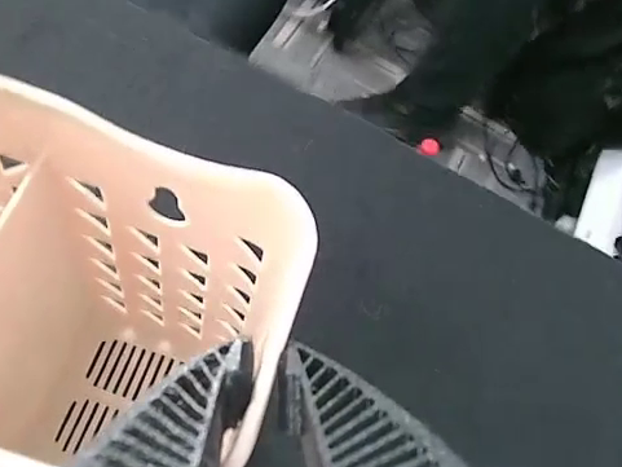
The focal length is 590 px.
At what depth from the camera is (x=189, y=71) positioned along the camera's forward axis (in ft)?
1.08

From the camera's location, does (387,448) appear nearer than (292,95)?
Yes

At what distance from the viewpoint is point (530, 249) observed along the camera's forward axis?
33.0 cm

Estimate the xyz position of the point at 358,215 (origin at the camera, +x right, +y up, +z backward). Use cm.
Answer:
(2.6, 1.0, -31.7)

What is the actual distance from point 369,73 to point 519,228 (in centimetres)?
83.3

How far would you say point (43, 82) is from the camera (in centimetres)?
30.9

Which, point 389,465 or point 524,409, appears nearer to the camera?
point 389,465

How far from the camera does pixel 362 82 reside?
3.610 ft

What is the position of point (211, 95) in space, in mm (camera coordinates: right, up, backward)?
(-55, 76, -327)

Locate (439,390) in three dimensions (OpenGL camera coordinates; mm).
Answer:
(63, -77, -289)

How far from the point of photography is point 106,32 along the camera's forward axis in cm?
32.8

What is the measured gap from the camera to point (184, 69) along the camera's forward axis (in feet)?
1.08

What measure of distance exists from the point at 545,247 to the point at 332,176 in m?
0.13

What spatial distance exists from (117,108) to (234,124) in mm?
62

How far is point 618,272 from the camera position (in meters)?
0.34

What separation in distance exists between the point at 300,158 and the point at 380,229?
59mm

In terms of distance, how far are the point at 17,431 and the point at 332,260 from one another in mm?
160

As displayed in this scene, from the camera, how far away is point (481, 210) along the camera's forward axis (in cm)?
33.3

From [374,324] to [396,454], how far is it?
20.4cm

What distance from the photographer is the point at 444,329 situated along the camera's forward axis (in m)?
0.30
